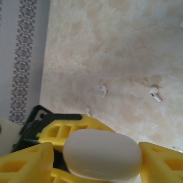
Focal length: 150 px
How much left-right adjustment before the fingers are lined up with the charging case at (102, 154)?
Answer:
right 0.003 metres
